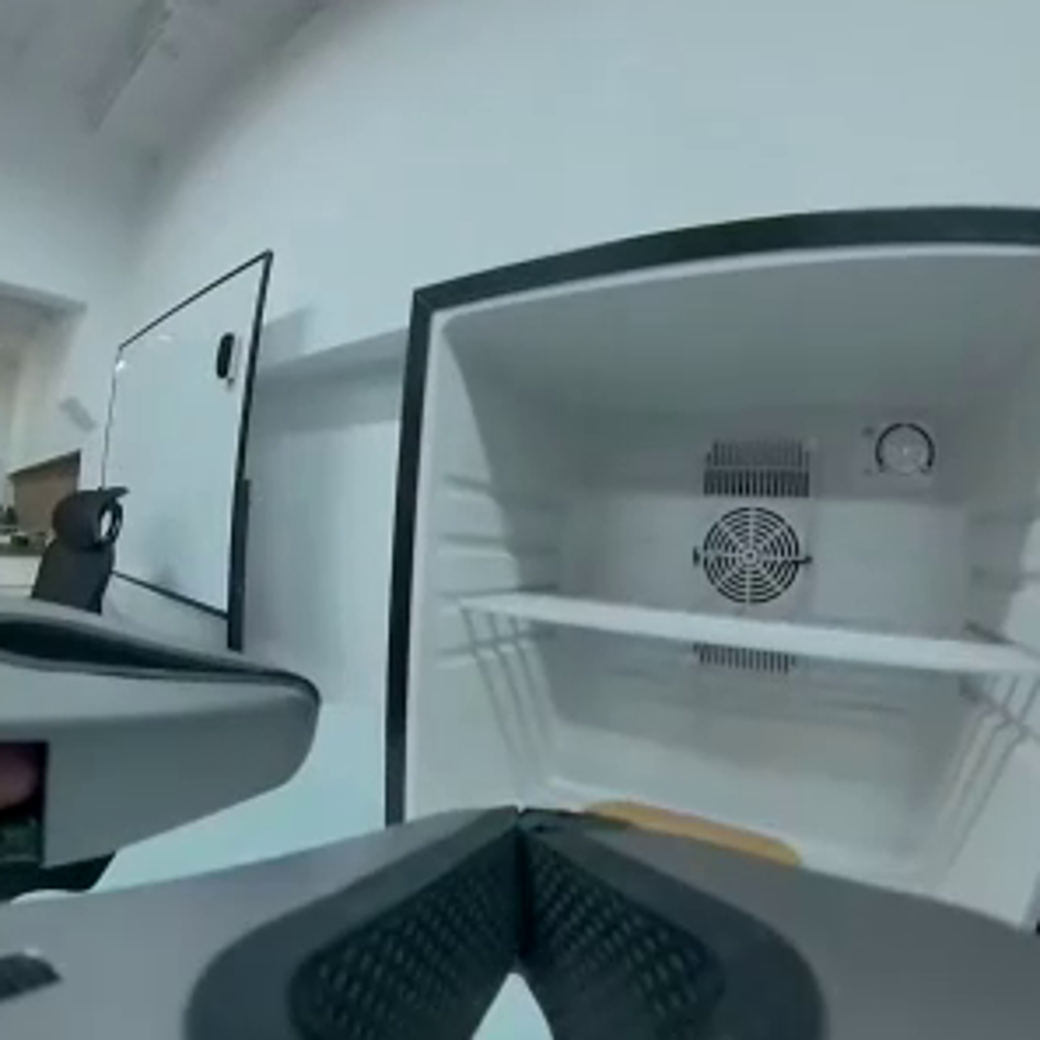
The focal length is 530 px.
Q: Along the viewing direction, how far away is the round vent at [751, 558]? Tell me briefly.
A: The round vent at [751, 558] sits 16.6 in from the camera.
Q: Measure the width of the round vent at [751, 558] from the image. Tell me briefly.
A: Side to side, the width of the round vent at [751, 558] is about 3.2 in.
